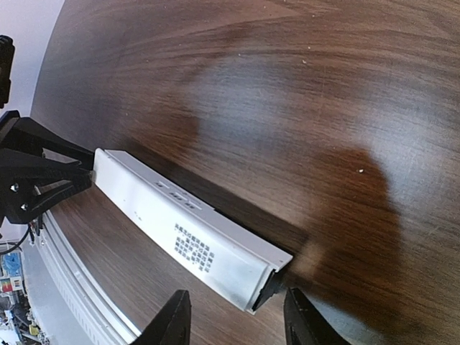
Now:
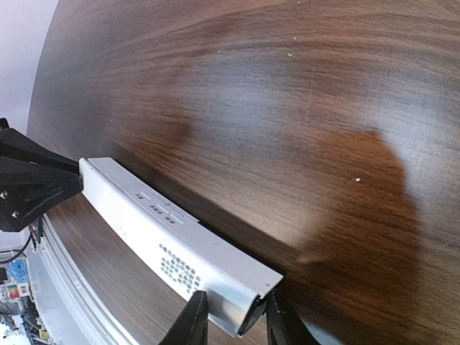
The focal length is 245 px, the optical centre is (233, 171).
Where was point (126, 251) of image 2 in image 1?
[136, 240]
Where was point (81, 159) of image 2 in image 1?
[97, 150]
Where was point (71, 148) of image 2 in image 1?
[81, 140]
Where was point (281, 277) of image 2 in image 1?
[291, 257]
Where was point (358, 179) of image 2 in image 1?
[361, 170]
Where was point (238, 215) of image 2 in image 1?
[253, 202]
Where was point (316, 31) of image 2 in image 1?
[328, 43]
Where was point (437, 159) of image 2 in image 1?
[428, 154]
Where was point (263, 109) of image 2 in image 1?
[279, 108]
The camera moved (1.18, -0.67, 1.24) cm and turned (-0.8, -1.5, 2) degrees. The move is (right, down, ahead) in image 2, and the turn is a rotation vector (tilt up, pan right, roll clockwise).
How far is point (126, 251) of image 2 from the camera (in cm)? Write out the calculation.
In image 1: (136, 240)
Lens distortion: too large to triangulate
Estimated depth ≈ 17.0 cm
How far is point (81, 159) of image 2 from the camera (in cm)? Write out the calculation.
In image 1: (97, 150)
Lens distortion: too large to triangulate
Estimated depth ≈ 15.4 cm
